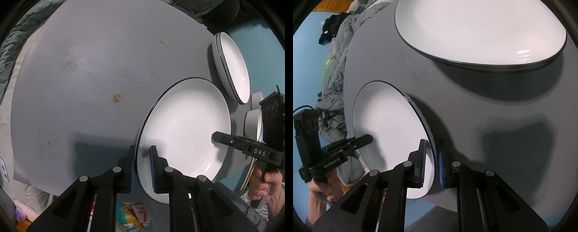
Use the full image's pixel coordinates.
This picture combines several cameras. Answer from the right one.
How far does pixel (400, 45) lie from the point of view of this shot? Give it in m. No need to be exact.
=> 0.12 meters.
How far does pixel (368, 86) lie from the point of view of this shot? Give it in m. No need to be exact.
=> 0.12 meters.
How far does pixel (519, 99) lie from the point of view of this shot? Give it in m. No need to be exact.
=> 0.07 meters.
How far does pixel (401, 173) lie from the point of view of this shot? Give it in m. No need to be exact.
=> 0.06 meters.
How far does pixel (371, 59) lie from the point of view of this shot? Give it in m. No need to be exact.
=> 0.16 meters.
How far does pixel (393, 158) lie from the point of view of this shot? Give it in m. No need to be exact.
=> 0.16 meters.
